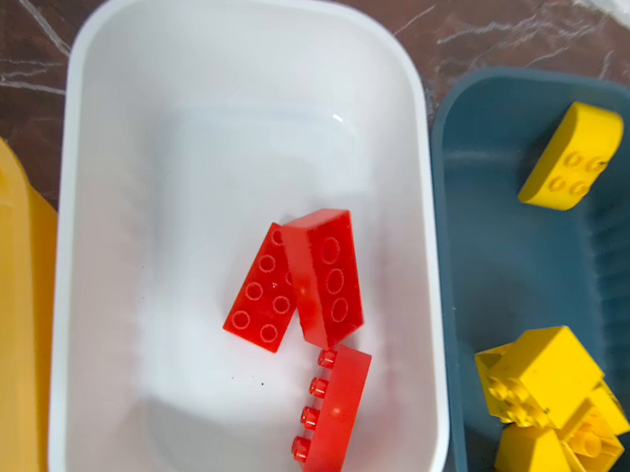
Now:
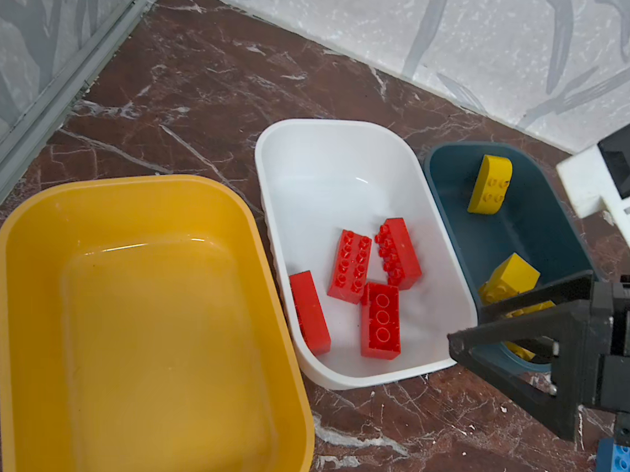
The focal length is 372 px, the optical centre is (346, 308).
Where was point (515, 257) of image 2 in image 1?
[564, 332]
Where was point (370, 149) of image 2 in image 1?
[352, 62]
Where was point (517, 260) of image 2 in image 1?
[565, 341]
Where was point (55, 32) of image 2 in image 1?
out of view
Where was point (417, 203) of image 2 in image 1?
[407, 189]
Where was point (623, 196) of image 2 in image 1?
moved
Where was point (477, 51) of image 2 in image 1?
out of view
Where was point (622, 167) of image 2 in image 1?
moved
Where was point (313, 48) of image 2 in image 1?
out of view
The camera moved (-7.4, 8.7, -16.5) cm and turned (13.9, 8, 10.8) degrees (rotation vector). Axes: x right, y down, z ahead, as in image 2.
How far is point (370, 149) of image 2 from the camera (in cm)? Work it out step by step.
In image 1: (352, 62)
Lens distortion: small, but non-square pixels can throw off triangulation
Depth by eye: about 39.6 cm
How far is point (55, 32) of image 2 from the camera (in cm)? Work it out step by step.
In image 1: out of view, so can't triangulate
Depth by eye: about 41.7 cm
